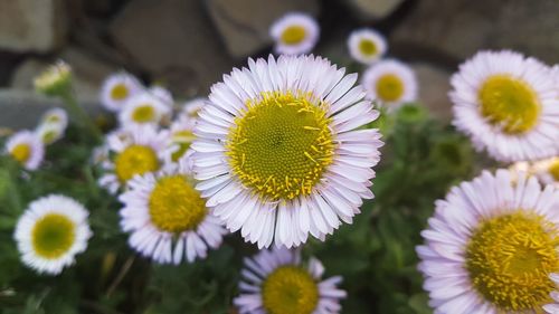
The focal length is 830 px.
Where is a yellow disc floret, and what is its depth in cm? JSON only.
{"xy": [281, 145], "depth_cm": 15.9}
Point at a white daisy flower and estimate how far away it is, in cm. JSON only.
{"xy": [286, 150], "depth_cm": 15.9}
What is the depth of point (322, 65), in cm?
15.9
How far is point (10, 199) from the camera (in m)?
0.211
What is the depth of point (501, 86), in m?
0.206
